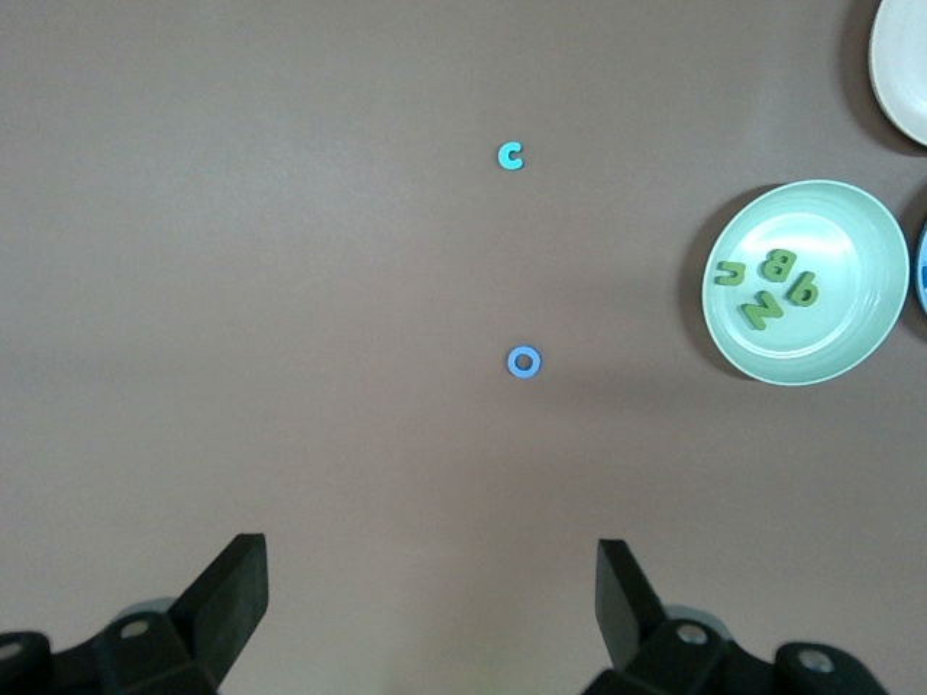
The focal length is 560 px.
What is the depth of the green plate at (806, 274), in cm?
54.3
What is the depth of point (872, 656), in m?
0.647
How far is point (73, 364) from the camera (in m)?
0.584
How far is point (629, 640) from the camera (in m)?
0.118
